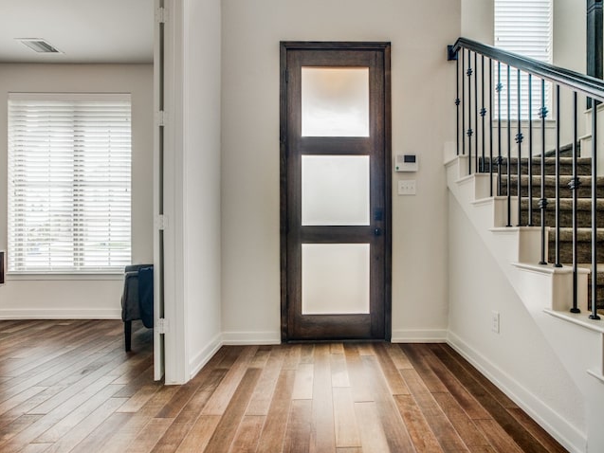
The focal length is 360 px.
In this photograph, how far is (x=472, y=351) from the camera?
2607 millimetres

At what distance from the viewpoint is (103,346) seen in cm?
304

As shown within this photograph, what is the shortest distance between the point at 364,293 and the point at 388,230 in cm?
58

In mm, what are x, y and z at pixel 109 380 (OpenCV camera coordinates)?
(-1261, 1010, 2346)

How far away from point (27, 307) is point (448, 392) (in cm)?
432

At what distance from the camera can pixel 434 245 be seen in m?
3.08

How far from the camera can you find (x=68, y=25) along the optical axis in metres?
3.25

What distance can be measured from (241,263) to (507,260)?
198 cm

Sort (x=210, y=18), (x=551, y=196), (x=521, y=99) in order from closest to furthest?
(x=551, y=196) < (x=210, y=18) < (x=521, y=99)

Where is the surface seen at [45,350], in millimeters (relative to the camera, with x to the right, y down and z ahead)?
(-2100, 1015, 2937)

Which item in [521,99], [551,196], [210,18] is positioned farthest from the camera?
[521,99]

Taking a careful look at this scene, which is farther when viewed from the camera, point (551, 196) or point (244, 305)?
point (244, 305)

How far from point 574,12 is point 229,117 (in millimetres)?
3445

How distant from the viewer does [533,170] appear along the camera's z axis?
2.60 meters

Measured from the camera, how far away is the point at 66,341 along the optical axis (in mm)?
3167

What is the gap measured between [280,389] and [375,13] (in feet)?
10.0

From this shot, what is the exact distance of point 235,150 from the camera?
3062mm

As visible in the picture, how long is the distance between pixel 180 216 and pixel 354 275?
1552 mm

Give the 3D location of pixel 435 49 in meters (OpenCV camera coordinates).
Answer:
(1.15, -1.52, 3.07)

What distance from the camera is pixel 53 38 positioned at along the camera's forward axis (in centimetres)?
347

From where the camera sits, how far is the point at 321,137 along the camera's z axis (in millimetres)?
3067

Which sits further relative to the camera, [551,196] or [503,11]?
[503,11]

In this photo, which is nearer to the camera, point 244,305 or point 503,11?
point 244,305
